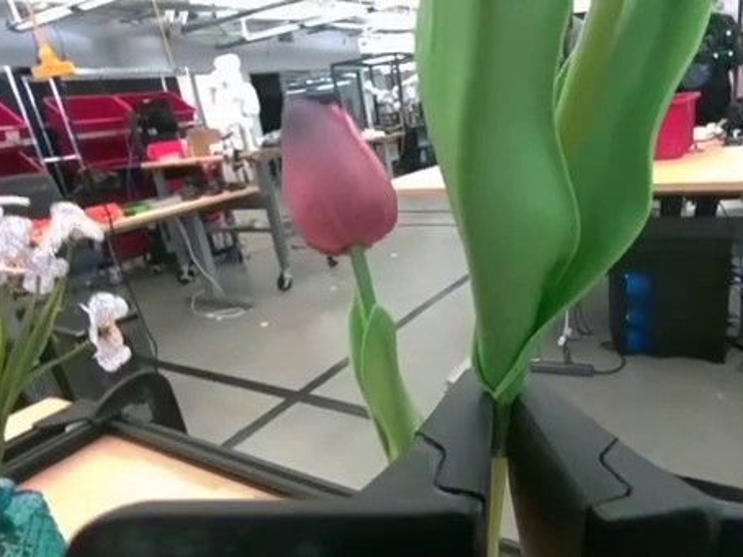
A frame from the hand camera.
Input: Hit the blue vase from its right side, as seen in the image: would it move toward the picture's middle?
Output: no
Input: To put the blue vase dead centre, is aiming the camera a bit more to the left the correct fix?
Output: yes
